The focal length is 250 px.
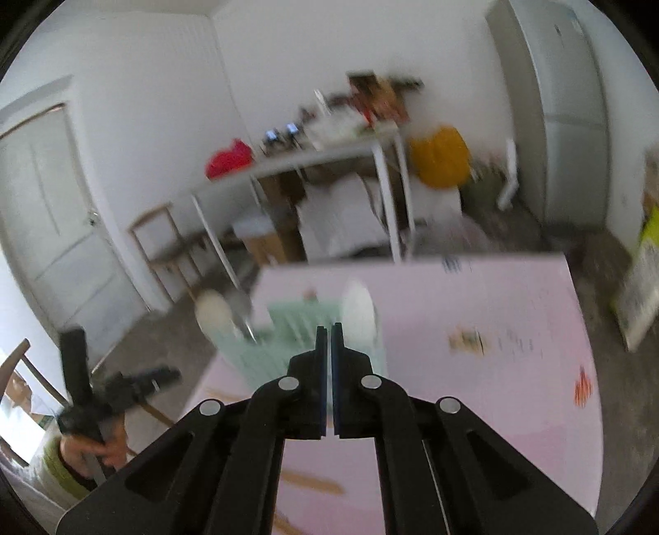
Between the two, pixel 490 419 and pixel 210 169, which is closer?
pixel 490 419

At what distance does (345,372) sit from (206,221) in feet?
5.162

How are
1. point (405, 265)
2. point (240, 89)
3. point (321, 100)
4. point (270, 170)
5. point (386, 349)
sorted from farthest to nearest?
point (240, 89) > point (321, 100) > point (270, 170) > point (405, 265) > point (386, 349)

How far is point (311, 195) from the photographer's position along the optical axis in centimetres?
154.9

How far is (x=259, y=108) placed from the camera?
2.066 metres

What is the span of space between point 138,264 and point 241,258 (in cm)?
85.1

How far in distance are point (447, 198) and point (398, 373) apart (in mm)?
1501

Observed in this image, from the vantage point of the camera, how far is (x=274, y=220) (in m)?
1.428

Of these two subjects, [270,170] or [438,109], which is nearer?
[270,170]

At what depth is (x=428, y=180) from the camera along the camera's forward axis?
1.478 meters

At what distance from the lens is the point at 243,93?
6.607ft

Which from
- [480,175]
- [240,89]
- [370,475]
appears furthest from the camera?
[240,89]

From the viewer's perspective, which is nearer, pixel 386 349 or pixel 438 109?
pixel 386 349

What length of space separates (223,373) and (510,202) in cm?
214.2

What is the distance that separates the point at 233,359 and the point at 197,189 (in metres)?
1.275

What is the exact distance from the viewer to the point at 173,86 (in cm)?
145.6

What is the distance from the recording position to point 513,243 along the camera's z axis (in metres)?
1.210

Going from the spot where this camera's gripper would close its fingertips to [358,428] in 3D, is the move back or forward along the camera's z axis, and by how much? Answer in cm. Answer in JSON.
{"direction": "back", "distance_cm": 6.2}

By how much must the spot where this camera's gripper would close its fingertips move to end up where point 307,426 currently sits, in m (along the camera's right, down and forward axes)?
(-0.007, 0.011, -0.062)

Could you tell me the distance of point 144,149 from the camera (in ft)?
4.535

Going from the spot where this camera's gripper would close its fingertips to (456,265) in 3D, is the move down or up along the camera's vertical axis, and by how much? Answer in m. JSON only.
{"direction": "up", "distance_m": 0.051}

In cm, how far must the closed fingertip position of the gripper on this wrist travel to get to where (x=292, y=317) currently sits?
17.1

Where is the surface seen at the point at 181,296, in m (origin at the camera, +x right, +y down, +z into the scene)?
(-1.136, 0.193, 1.755)

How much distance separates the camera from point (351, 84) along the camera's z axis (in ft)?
4.592

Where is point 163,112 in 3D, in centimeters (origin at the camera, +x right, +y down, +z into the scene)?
(-133.5, -131.3, 144.5)

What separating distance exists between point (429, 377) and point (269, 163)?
1.013 meters

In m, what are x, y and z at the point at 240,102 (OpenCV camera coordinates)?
(-0.885, -1.754, 2.088)
